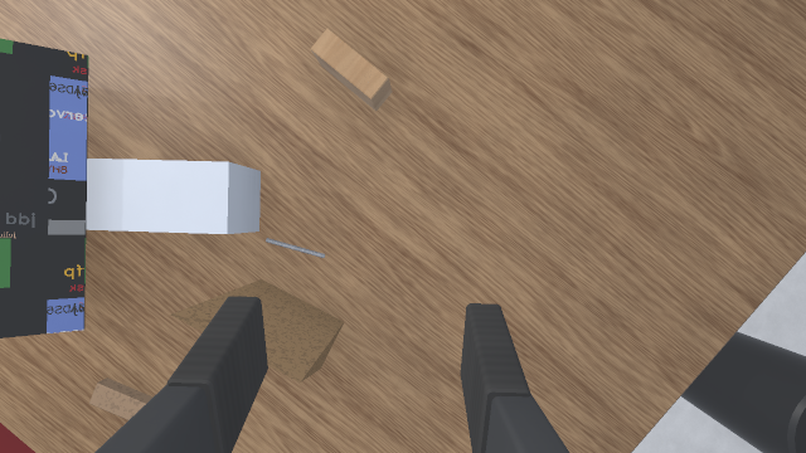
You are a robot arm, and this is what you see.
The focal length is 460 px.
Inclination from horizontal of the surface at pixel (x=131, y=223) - 0 deg
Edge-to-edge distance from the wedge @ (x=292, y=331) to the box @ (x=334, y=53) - 15.9 cm
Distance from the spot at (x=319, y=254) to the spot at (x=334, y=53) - 14.9 cm
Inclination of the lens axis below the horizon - 87 deg
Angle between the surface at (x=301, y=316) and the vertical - 0 deg
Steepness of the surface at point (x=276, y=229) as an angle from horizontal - 0 deg
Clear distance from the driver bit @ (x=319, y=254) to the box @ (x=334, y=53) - 11.9 cm
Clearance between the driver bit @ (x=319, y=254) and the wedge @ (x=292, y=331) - 3.0 cm
